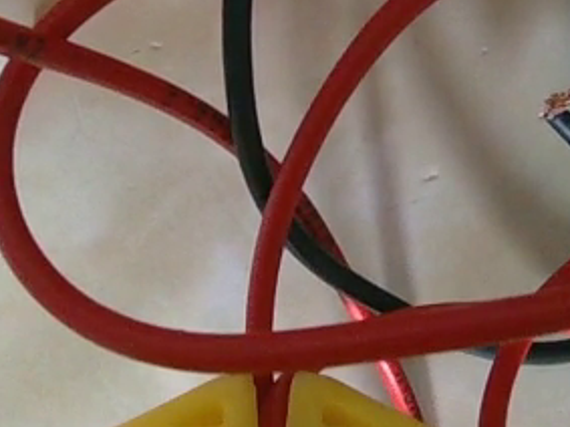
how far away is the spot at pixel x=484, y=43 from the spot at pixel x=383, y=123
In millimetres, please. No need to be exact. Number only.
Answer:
21
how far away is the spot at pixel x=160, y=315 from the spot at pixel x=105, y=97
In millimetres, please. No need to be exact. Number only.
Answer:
36
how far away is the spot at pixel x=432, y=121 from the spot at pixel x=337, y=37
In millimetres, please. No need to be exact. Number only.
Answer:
21
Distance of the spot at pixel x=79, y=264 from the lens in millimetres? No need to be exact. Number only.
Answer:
121
